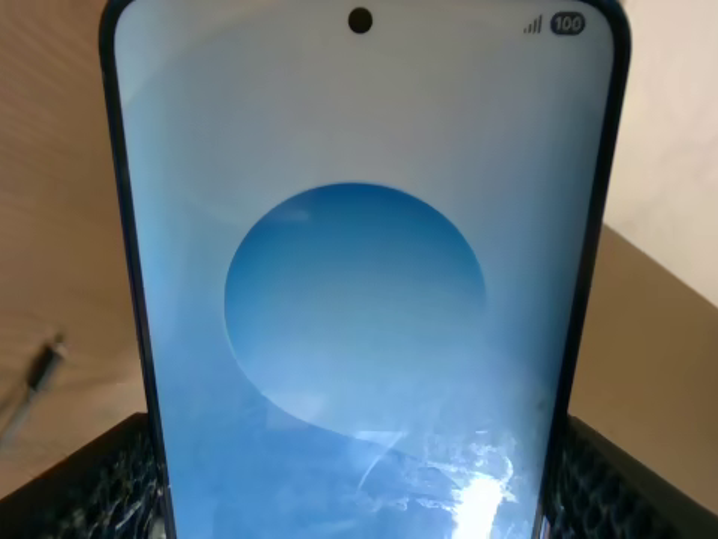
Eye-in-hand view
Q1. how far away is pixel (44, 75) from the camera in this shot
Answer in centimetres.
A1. 17.4 centimetres

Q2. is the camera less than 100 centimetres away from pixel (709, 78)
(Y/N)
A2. Y

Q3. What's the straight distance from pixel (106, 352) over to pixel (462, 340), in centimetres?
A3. 29.7 centimetres

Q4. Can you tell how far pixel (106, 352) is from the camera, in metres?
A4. 0.313 metres

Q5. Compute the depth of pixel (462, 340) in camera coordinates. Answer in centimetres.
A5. 8.2 centimetres

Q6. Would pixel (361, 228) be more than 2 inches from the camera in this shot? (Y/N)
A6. Y

